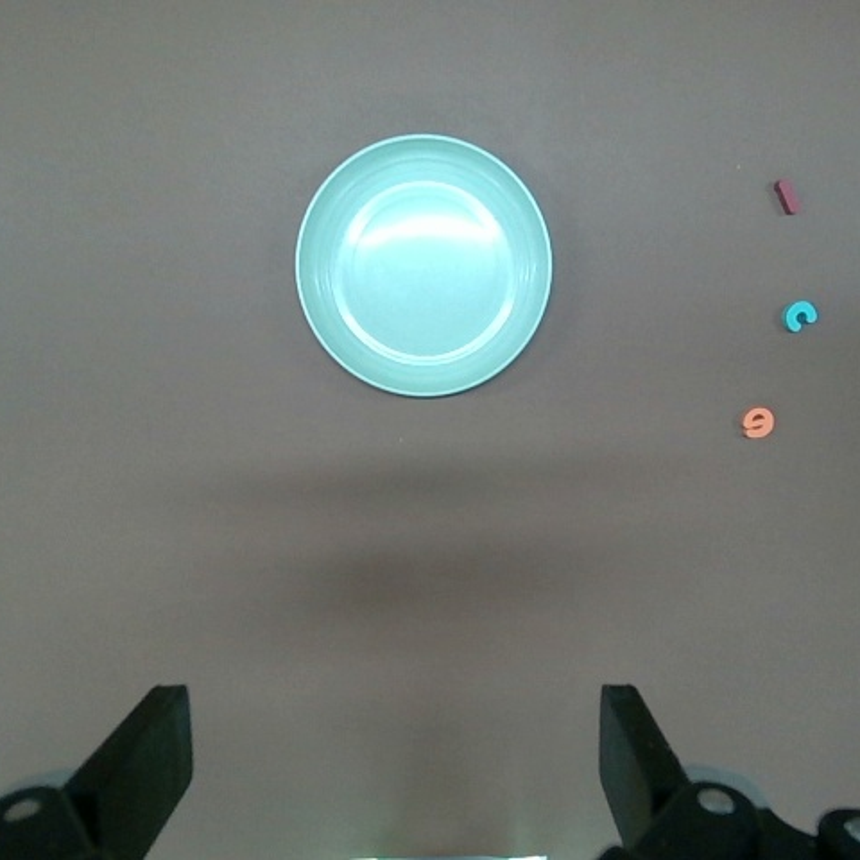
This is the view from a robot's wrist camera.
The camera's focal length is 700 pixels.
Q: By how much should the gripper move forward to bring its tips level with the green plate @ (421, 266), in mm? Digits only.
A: 401
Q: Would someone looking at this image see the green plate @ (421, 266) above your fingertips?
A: yes
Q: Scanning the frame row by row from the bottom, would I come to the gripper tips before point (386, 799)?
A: no
